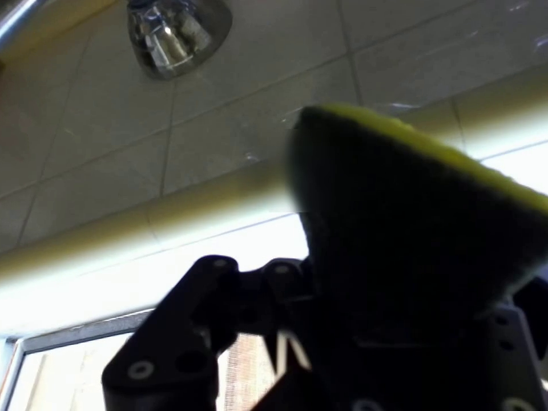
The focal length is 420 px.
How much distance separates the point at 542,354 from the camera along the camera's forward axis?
104 mm

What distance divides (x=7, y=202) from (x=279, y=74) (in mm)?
206

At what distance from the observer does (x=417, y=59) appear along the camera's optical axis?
18.8 cm

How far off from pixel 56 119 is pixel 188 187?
170 mm

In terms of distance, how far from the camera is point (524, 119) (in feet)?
0.527

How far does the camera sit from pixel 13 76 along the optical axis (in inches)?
15.98

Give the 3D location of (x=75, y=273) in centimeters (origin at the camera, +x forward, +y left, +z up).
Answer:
(24.0, 11.6, -4.0)

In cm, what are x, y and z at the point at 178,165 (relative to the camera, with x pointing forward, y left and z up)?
(22.2, 5.1, 2.1)

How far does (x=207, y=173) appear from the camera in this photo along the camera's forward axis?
209mm

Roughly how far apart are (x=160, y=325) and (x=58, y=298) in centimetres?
20.6

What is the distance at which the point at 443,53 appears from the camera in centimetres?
18.3

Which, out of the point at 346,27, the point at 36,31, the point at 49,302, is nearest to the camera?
the point at 346,27

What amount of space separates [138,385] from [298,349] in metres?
0.036

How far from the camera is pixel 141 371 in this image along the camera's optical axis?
84 mm

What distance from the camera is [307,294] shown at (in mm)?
117

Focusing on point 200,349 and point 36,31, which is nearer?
point 200,349

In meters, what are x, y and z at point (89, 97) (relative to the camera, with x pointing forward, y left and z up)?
(0.308, 0.137, 0.081)

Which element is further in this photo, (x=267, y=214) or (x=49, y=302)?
(x=49, y=302)

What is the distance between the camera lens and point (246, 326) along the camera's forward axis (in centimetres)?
10.5

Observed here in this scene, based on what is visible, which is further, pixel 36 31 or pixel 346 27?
pixel 36 31

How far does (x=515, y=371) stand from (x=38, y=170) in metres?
0.298

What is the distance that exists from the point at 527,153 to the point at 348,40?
0.100 m

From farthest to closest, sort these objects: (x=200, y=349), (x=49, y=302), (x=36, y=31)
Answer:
(x=36, y=31)
(x=49, y=302)
(x=200, y=349)
